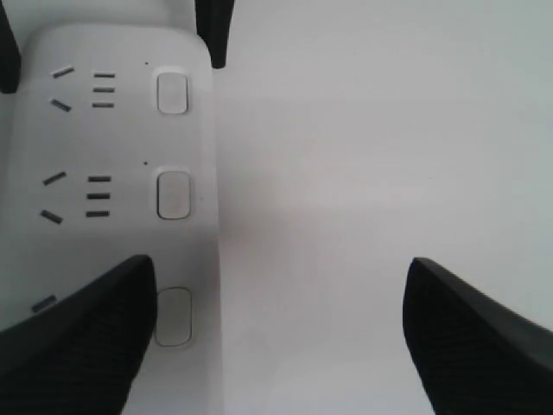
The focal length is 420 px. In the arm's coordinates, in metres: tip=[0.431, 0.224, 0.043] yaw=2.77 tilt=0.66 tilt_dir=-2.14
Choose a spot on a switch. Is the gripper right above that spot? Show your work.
Switch: pixel (174, 183)
Going straight down, the gripper lands at: (255, 311)
Error right in the image ≈ -0.034 m
Error up in the image ≈ 0.044 m
Image right, in the arm's axes = (cos(yaw), sin(yaw)) = (cos(2.77), sin(2.77)) = (-0.932, 0.363)
Image up, in the arm's axes = (-sin(yaw), cos(yaw)) = (-0.363, -0.932)
Move = error right · image right + error up · image up = -0.034 · (-0.932, 0.363) + 0.044 · (-0.363, -0.932) = (0.016, -0.053) m
Goal = tip + move = (0.431, 0.224) + (0.016, -0.053) = (0.447, 0.171) m
Length of the move = √(0.016² + (-0.053)²) = 0.055 m
Lined up (within 0.02 m)? 0.055 ≥ 0.02, so no
